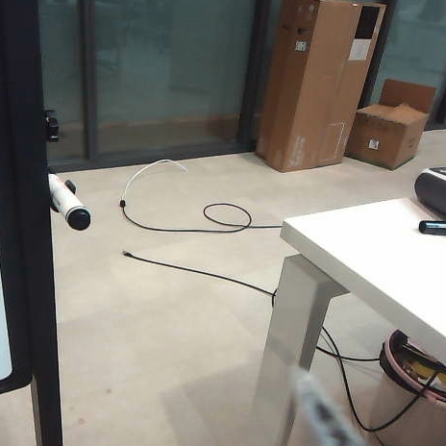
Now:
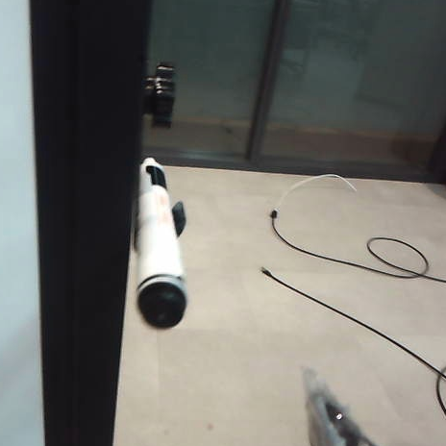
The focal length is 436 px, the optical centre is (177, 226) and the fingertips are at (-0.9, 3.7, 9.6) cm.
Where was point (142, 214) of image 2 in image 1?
[52, 187]
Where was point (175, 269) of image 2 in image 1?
[81, 203]
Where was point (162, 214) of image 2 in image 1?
[61, 185]
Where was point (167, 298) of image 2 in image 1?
[82, 214]
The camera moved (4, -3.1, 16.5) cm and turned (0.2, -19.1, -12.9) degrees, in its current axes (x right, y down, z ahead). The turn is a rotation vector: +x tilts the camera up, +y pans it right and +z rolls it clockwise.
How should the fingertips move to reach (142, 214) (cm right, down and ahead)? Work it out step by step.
Match in image 1: (52, 187)
Lens distortion: small
Corrected for the turn = (52, 187) rotated by (-0.2, 19.1, 12.9) degrees = (211, 180)
Shift in x = 211 - 142 = 69 px
Pixels from centre = 211 - 177 = 34 px
Depth = (focal length * move right - pixels from centre * move ahead) / shift = (436 * 4 - 34 * 16.5) / 69 = (1744 - 561) / 69 = 1183 / 69 = 17.1 cm
Right of the camera = (x - centre x) * depth / focal length = (142 - 177) * 17.1 / 436 = -1.4 cm
Down from the camera = (y - centre y) * depth / focal length = (214 - 226) * 17.1 / 436 = -0.5 cm
From the fingertips = (right, down, depth) - fingertips = (-1.4, -0.5, 17.1) - (-0.9, 3.7, 9.6) = (-0.5, -4.2, 7.5) cm
Between the fingers? no
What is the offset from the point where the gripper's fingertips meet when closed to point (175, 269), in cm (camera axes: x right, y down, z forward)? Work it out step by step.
Match in image 1: (81, 203)
Lens distortion: small
Corrected for the turn = (81, 203) rotated by (-0.2, 19.1, 12.9) degrees = (234, 201)
Shift in y = 201 - 269 = -68 px
Pixels from centre = 201 - 226 = -25 px
Depth = (focal length * move down - pixels from centre * move ahead) / shift = (436 * (-3.1) - (-25) * 16.5) / (-68) = (-1351.6 - (-412.5)) / (-68) = -939.1 / (-68) = 13.8 cm
Right of the camera = (x - centre x) * depth / focal length = (175 - 177) * 13.8 / 436 = -0.1 cm
Down from the camera = (y - centre y) * depth / focal length = (269 - 226) * 13.8 / 436 = 1.4 cm
From the fingertips = (right, down, depth) - fingertips = (-0.1, 1.4, 13.8) - (-0.9, 3.7, 9.6) = (0.8, -2.3, 4.2) cm
Between the fingers? no
